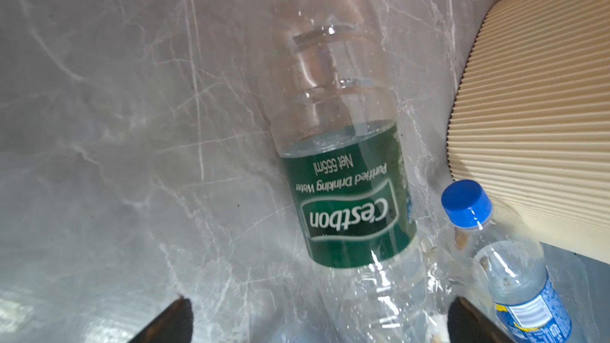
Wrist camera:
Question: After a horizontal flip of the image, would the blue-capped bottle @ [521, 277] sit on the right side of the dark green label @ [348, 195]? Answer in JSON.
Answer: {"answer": "no"}

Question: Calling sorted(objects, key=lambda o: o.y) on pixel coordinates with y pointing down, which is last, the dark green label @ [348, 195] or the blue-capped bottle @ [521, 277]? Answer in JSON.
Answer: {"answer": "the blue-capped bottle"}

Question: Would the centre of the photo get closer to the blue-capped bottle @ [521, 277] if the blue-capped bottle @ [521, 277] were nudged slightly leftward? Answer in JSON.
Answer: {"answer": "yes"}

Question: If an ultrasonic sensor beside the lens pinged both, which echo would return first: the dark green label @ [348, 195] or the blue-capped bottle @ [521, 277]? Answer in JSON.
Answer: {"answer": "the dark green label"}

